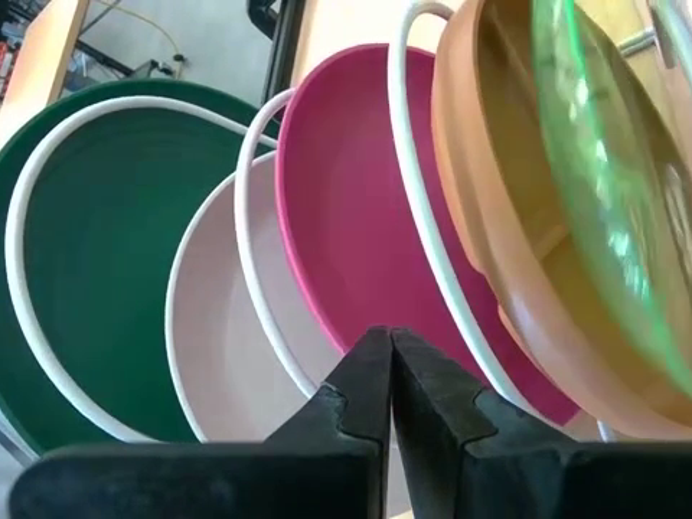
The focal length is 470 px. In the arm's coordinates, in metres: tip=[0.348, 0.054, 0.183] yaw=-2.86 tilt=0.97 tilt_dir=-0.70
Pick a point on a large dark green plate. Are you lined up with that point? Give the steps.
Large dark green plate: pixel (130, 178)
Going straight down, the gripper lands at: (597, 412)
Gap right in the picture ≈ -0.147 m
Gap up in the picture ≈ 0.106 m
Picture right, in the arm's axes = (cos(yaw), sin(yaw)) = (cos(-2.86), sin(-2.86)) = (-0.961, -0.278)
Picture up, in the arm's axes = (-sin(yaw), cos(yaw)) = (0.278, -0.961)
Move = gap right × picture right + gap up × picture up = -0.147 × (-0.961, -0.278) + 0.106 × (0.278, -0.961) = (0.171, -0.061) m
New position = tip + move = (0.348, 0.054) + (0.171, -0.061) = (0.519, -0.007) m
Distance to move = √(0.171² + (-0.061)²) = 0.182 m
Lined up (within 0.02 m)? 0.182 ≥ 0.02, so no
